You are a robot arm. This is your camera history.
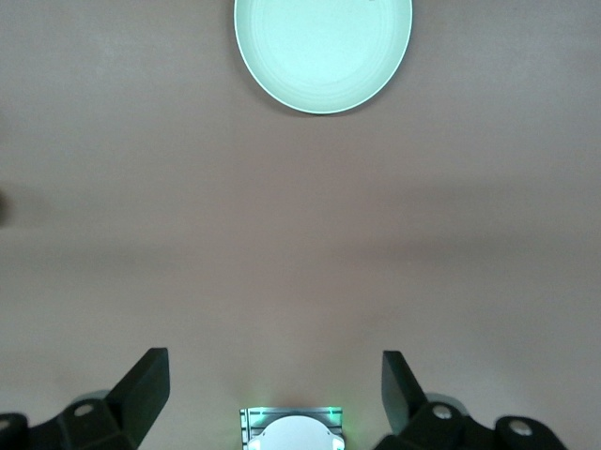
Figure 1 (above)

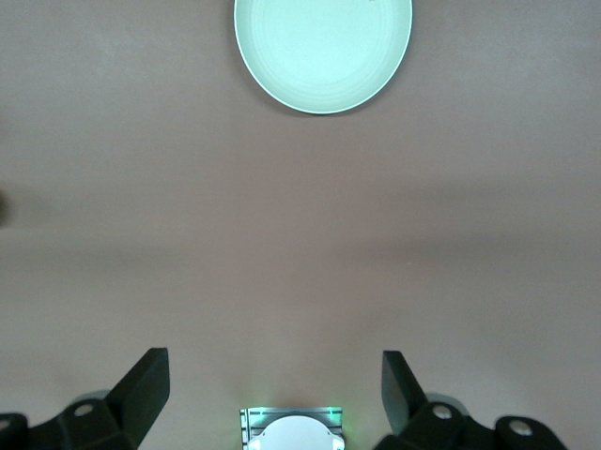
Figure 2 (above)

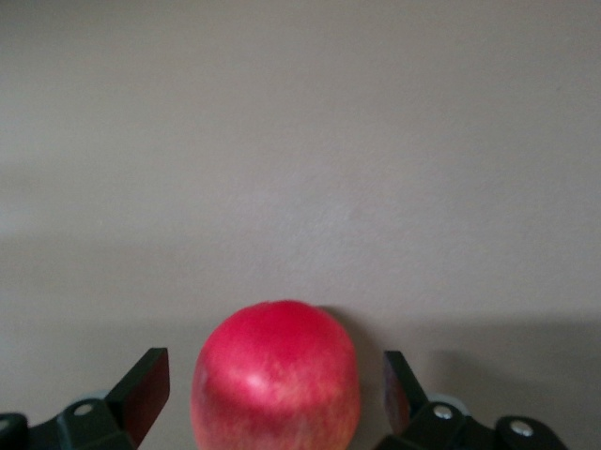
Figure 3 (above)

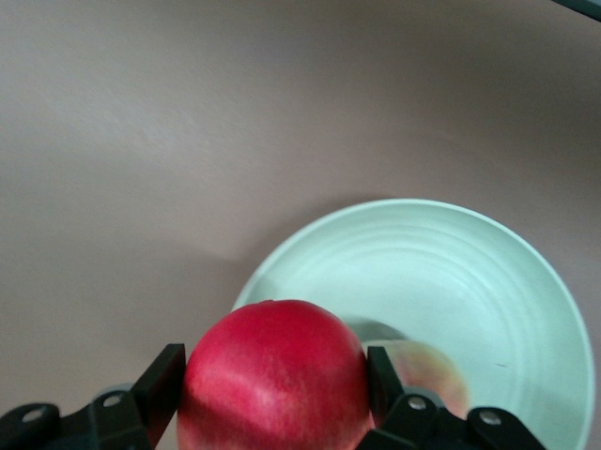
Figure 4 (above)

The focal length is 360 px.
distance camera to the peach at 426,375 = 19.9 cm
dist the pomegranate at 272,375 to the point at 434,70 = 21.5 cm
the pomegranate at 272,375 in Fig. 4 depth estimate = 11.9 cm
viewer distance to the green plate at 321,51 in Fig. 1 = 48.3 cm
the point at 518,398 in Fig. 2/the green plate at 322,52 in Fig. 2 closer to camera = the green plate at 322,52 in Fig. 2
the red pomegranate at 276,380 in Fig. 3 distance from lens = 13.5 cm
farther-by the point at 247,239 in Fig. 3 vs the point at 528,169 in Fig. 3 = 4.9 cm
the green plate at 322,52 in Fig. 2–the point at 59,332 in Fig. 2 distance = 63.1 cm
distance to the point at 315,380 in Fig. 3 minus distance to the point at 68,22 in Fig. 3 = -17.6 cm
